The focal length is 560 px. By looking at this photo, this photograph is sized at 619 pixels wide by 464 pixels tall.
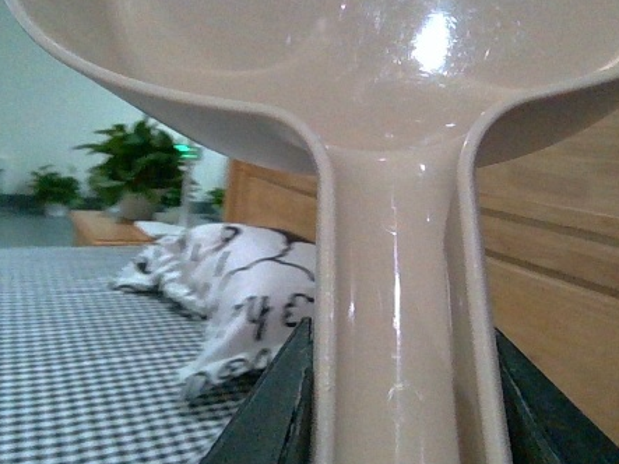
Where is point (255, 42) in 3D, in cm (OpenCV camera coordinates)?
(-1.7, -6.0, 17.8)

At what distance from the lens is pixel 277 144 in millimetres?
114

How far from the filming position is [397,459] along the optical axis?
84 millimetres

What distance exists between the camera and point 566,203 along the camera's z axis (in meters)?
0.654

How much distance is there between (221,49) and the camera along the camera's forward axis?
180 mm

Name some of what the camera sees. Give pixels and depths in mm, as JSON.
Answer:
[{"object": "pinkish-beige dustpan", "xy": [362, 3], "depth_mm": 171}]

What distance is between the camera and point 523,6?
162 millimetres

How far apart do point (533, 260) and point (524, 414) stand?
666 millimetres

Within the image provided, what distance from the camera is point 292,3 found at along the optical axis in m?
0.177

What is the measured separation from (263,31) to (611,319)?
57.5cm

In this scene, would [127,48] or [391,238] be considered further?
[127,48]

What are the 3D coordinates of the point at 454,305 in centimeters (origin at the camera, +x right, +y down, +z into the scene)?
(2.4, 1.2, 9.1)

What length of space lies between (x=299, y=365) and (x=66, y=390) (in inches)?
30.71

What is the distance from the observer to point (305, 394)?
82 millimetres

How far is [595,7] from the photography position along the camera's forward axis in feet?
0.521

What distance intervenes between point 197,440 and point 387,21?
24.74 inches

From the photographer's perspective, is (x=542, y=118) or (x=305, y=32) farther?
(x=305, y=32)

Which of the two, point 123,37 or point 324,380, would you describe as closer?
point 324,380
